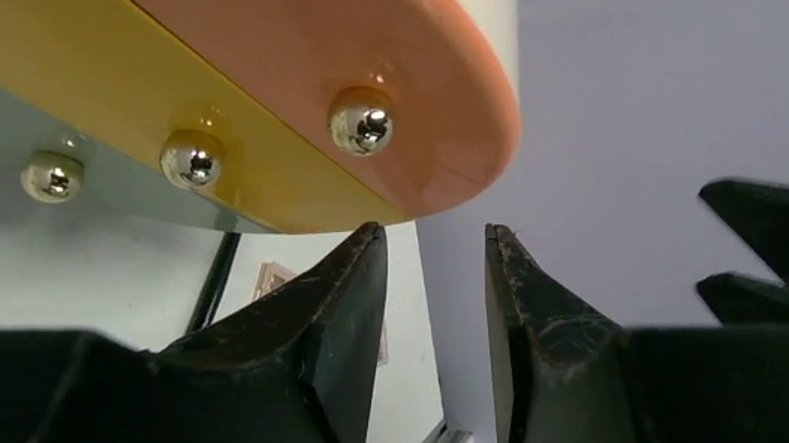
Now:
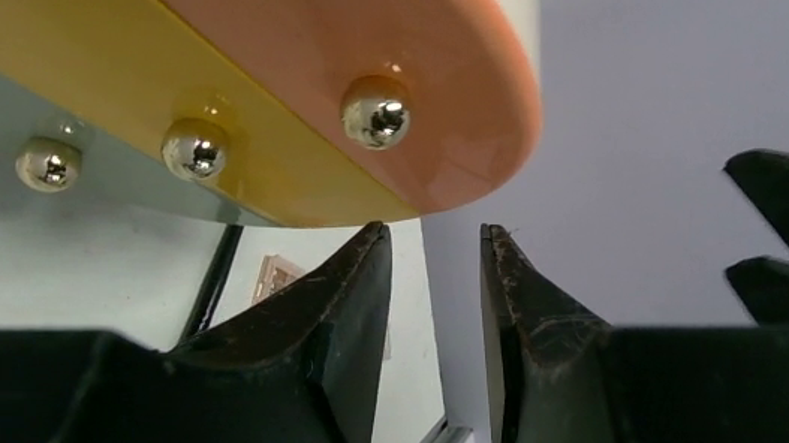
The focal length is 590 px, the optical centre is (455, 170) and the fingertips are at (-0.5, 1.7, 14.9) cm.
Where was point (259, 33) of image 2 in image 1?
[250, 49]
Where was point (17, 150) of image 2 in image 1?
[21, 163]
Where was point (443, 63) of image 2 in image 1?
[423, 75]
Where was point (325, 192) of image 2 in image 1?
[318, 198]
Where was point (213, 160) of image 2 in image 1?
[209, 169]
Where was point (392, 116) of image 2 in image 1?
[376, 124]
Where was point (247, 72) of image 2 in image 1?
[240, 85]
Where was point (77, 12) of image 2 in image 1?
[77, 32]
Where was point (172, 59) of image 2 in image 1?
[169, 74]
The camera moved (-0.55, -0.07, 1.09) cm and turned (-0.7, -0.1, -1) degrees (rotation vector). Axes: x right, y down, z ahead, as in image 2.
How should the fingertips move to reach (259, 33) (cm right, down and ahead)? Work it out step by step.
In image 1: (250, 49)
Lens distortion: small
Without the rotation = (250, 49) rotated by (0.7, 0.1, 1) degrees = (253, 38)
Shift in x = 253 - 259 = -6 px, too small to triangulate
Estimated depth ≈ 16.1 cm
Right of the camera = (x - centre x) * depth / focal length = (259 - 455) * 16.1 / 590 = -5.3 cm
Down from the camera = (y - centre y) * depth / focal length = (33 - 170) * 16.1 / 590 = -3.7 cm
Offset = (right, down, depth) - fingertips = (-5.3, -3.7, 16.1) - (-0.5, 1.7, 14.9) = (-4.8, -5.4, 1.2) cm
Between the fingers? no
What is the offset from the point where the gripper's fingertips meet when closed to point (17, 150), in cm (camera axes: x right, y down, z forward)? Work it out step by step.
In image 1: (21, 163)
Lens distortion: small
Without the rotation = (21, 163) rotated by (0.7, 0.1, 1) degrees = (23, 148)
Shift in x = 23 - 17 = 6 px, too small to triangulate
Estimated depth ≈ 25.4 cm
Right of the camera ≈ -19.2 cm
Down from the camera ≈ -0.9 cm
Offset = (right, down, depth) - fingertips = (-19.2, -0.9, 25.4) - (-0.5, 1.7, 14.9) = (-18.7, -2.6, 10.5) cm
Between the fingers? no
